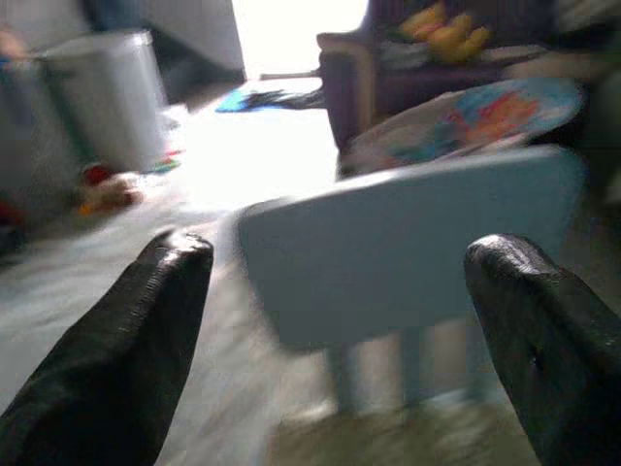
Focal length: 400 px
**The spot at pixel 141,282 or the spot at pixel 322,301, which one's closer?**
The nearer one is the spot at pixel 141,282.

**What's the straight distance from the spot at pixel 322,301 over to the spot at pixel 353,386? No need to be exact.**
Approximately 14 cm.

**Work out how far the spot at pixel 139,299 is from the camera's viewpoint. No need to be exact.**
The camera is 7 cm from the spot at pixel 139,299.

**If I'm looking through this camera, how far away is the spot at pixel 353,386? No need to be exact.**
Looks like 47 cm.

